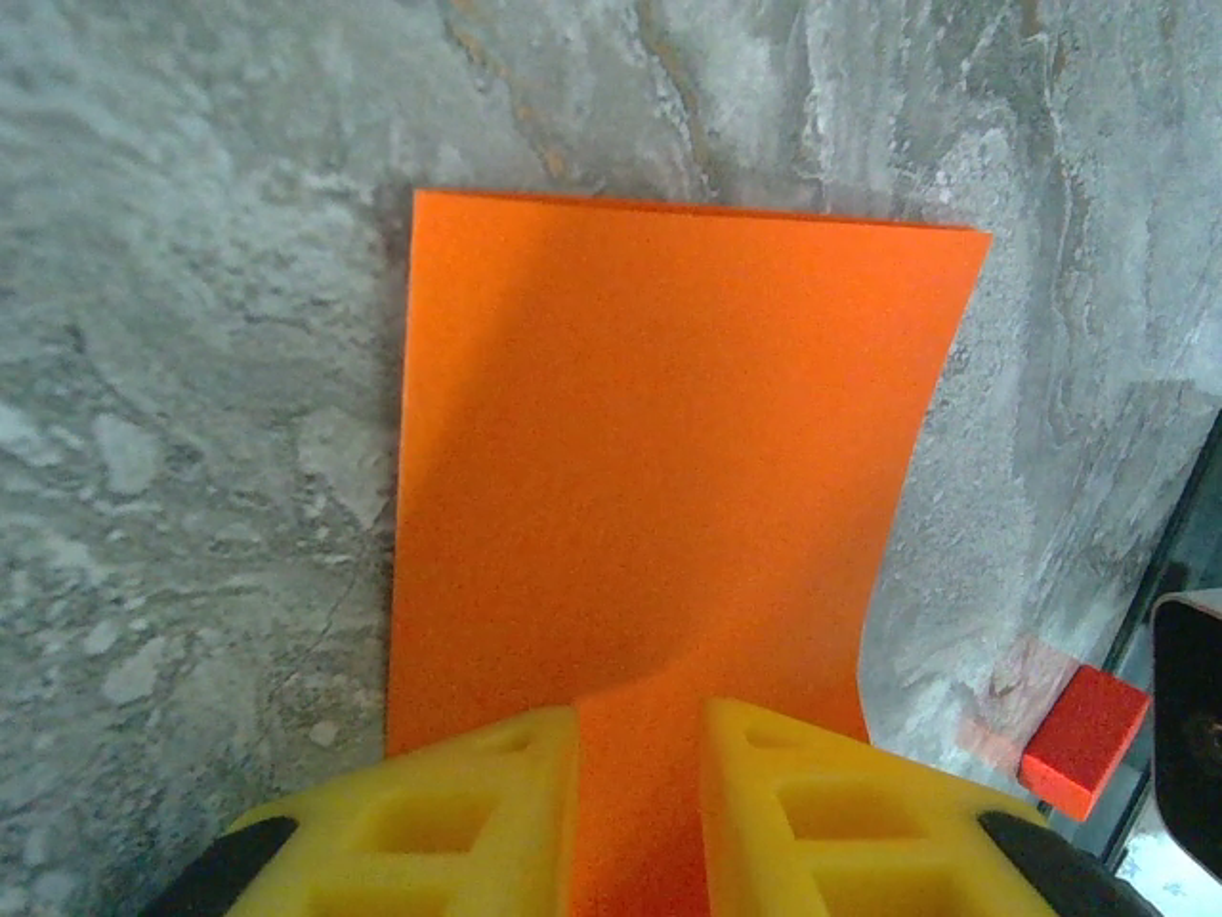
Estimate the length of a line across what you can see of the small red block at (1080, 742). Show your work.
Actual span: about 6.7 cm
Edges: (1044, 803), (1119, 678)
Span in pixels = sqrt((1119 - 1044)^2 + (803 - 678)^2) = 146 px
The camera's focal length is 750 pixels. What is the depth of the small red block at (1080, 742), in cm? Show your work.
Depth = focal length * actual span / span in pixels = 750 * 6.7 / 146 = 34.4 cm
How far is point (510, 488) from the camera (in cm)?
7.1
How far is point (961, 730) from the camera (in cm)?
23.7
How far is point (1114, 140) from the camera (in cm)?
14.5
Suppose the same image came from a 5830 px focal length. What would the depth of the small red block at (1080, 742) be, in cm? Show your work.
Depth = focal length * actual span / span in pixels = 5830 * 6.7 / 146 = 267.5 cm
